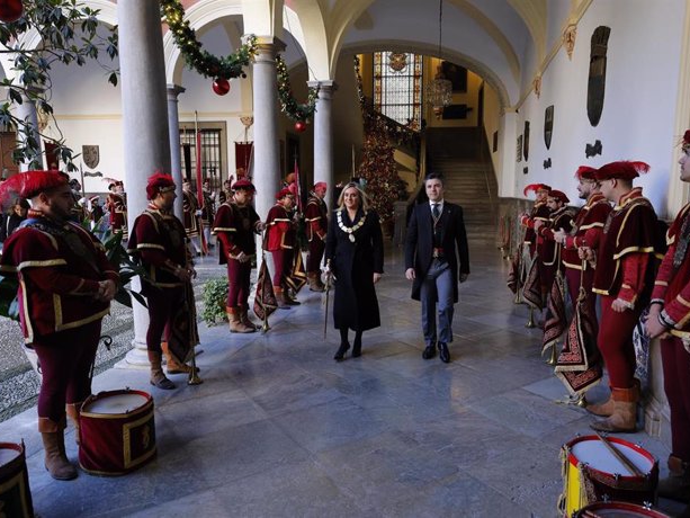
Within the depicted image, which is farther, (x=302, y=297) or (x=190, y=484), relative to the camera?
(x=302, y=297)

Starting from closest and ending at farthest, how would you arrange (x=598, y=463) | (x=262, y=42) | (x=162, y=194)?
(x=598, y=463) < (x=162, y=194) < (x=262, y=42)

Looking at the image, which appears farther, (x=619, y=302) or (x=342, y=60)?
(x=342, y=60)

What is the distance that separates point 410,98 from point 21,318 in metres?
21.9

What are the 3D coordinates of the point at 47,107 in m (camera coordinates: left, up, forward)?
(1.89, 0.96, 3.32)

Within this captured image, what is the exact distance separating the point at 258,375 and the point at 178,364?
26.3 inches

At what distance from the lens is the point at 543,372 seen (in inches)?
174

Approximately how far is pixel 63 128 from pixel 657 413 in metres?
17.8

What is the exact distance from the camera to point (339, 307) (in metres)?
4.76

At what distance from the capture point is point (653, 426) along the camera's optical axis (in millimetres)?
3230

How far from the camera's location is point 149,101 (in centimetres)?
421

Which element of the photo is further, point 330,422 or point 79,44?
point 79,44

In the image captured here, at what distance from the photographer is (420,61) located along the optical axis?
2221cm

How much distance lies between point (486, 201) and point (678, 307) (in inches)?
597

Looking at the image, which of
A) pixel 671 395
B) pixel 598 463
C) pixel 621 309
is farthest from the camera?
pixel 621 309

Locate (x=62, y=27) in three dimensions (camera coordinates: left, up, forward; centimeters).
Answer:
(179, 147, 332)

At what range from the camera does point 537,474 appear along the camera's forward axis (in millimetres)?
2811

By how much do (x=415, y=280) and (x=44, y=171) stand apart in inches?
123

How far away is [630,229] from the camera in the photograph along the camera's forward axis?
10.4 feet

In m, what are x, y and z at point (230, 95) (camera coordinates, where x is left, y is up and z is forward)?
(3.53, 5.04, 16.01)

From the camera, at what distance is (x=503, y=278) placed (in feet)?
29.5

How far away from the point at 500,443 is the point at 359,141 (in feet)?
58.1

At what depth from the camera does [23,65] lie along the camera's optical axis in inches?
129
